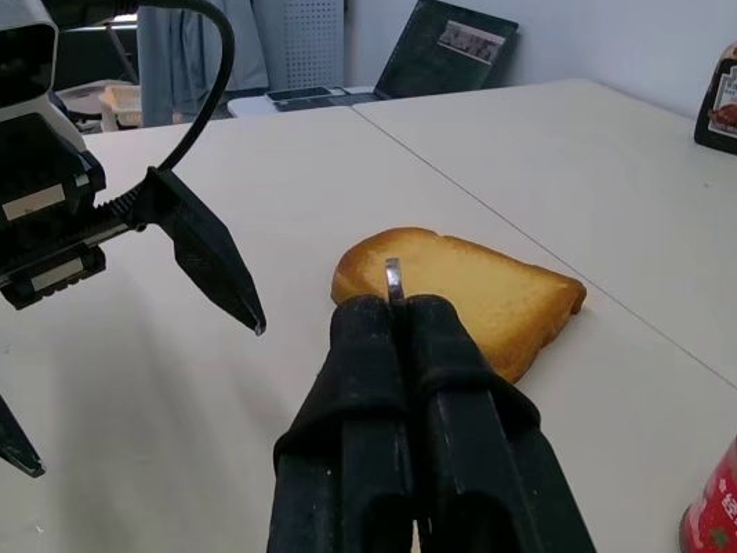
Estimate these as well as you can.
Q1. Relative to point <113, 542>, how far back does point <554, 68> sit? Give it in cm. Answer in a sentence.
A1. That's about 67.2 cm.

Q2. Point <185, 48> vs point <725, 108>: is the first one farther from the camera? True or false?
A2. True.

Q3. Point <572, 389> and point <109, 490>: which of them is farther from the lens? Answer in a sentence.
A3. That would be point <572, 389>.

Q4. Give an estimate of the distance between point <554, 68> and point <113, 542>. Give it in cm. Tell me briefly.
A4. About 89.1 cm, straight-line.

